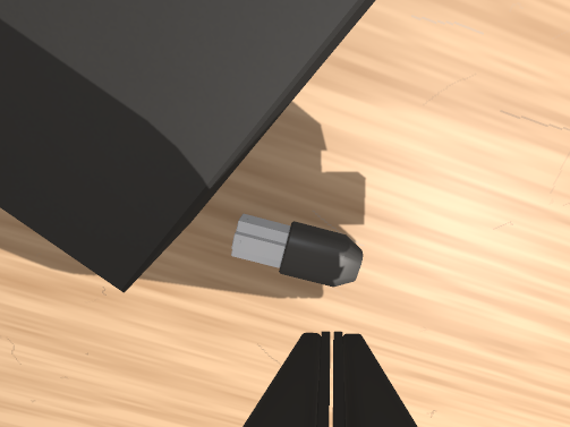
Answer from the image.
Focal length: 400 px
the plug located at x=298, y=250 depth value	4.5 inches
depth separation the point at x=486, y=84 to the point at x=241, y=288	1.1 inches
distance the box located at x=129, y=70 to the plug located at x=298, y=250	2.5 inches
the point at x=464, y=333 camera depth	5.2 inches
